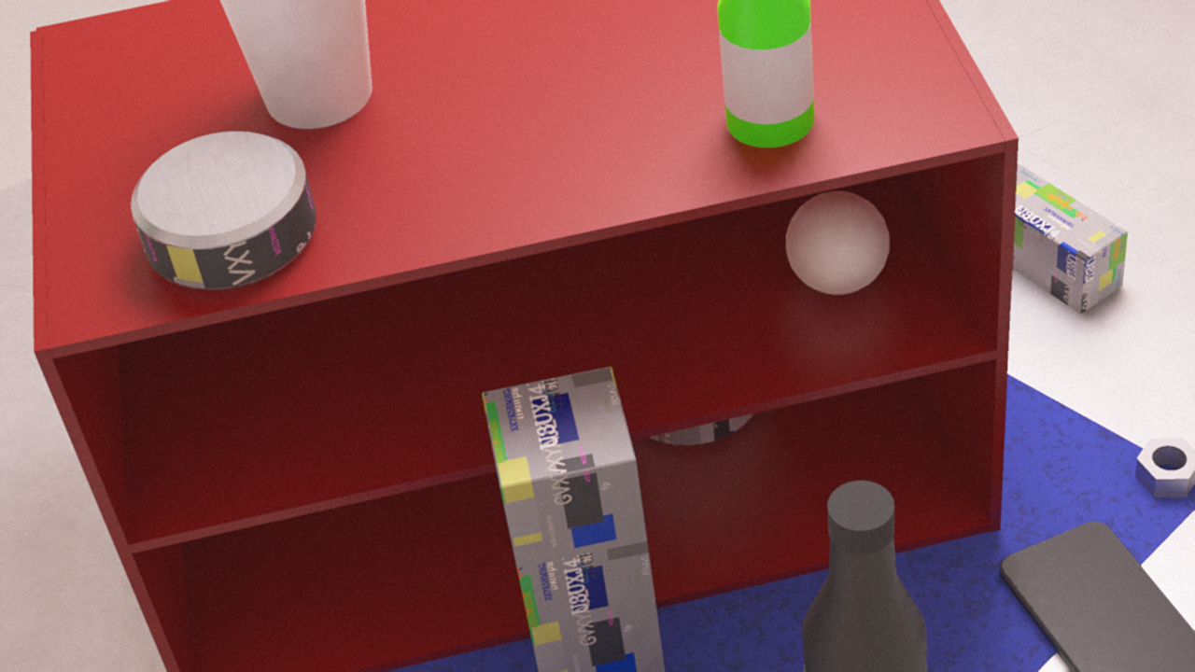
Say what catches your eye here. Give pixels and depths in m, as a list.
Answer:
- box (576, 523): 1.033 m
- nut (1162, 478): 1.212 m

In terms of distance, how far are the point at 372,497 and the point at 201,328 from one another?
173 millimetres

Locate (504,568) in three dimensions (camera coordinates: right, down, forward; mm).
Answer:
(-55, 138, 1229)

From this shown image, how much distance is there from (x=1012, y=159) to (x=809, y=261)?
0.145 meters

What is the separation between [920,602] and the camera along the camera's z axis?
118.8 centimetres

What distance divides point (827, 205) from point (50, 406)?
0.562m

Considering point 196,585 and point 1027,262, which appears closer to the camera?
point 196,585

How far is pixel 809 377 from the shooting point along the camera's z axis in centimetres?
111.4

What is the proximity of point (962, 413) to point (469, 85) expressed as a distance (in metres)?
0.357

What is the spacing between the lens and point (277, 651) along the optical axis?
1.203 meters

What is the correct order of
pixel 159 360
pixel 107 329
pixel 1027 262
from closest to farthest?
pixel 107 329 → pixel 159 360 → pixel 1027 262

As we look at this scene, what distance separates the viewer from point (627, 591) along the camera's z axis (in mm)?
1076

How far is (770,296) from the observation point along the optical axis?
1162 millimetres

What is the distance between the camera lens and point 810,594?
1.201m

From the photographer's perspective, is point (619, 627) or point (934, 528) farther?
point (934, 528)

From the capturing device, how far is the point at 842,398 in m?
1.299

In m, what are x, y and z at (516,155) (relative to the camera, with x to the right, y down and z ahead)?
(-0.041, -0.091, 1.045)

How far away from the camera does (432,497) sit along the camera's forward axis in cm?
127.5
